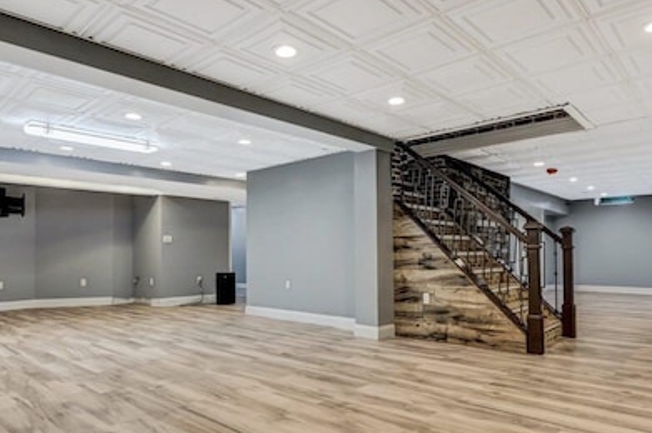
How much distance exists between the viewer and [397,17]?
298cm

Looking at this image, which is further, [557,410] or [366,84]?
[366,84]

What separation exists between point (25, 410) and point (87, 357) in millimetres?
1804

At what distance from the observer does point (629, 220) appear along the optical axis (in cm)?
1218

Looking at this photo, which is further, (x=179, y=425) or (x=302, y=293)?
(x=302, y=293)

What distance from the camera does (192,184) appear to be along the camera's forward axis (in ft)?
29.4

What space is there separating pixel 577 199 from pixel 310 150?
979 centimetres

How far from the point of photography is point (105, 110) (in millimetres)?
4975

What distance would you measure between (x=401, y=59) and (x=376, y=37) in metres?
0.43

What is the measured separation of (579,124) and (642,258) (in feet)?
29.6

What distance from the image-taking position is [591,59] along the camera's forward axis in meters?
3.56

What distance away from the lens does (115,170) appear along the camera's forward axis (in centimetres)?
787

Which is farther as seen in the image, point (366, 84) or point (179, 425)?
point (366, 84)

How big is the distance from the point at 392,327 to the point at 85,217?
7.90 m

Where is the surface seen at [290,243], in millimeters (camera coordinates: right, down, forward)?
(-572, 489, 7553)

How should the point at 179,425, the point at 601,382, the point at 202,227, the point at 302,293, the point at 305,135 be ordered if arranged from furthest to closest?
the point at 202,227 → the point at 302,293 → the point at 305,135 → the point at 601,382 → the point at 179,425

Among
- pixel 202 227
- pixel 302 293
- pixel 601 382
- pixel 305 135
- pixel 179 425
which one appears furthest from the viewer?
pixel 202 227

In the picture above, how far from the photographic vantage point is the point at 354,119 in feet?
17.0

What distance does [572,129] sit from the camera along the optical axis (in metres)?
5.36

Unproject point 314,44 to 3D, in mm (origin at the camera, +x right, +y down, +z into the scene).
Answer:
(-74, -1248, 3336)

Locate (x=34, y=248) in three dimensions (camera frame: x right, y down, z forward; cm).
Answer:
(-619, 73, 976)

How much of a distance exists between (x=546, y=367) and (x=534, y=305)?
90cm

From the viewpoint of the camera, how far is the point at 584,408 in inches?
120
